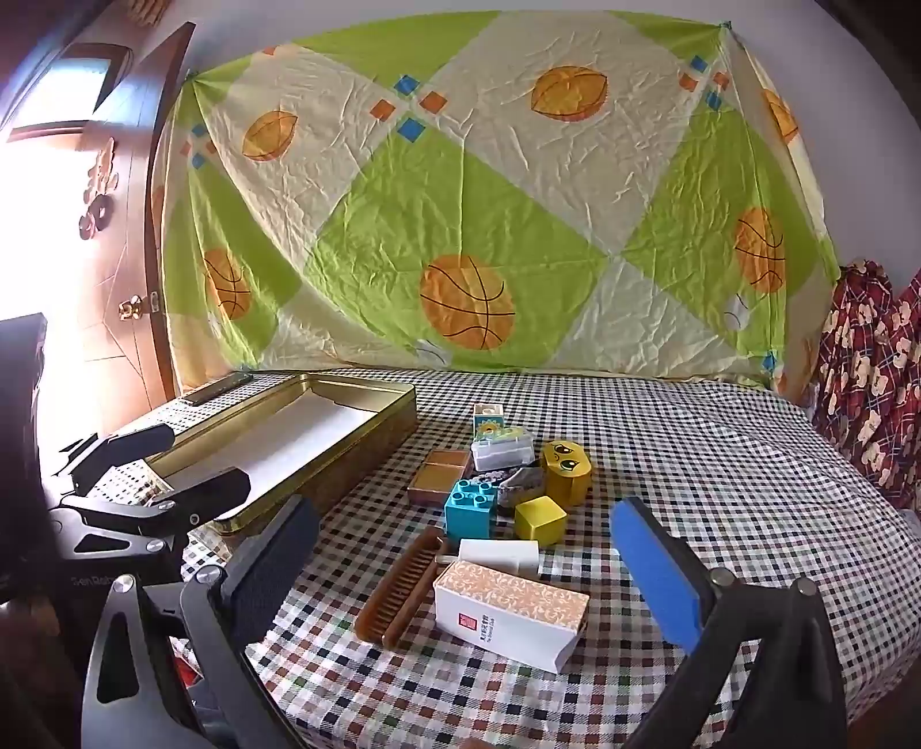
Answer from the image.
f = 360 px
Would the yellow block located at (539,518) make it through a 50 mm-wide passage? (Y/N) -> Y
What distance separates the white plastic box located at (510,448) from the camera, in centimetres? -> ~29.5 cm
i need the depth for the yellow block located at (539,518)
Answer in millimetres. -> ~236 mm
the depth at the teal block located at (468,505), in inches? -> ~9.2 in
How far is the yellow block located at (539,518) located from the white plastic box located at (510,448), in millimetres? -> ~74 mm
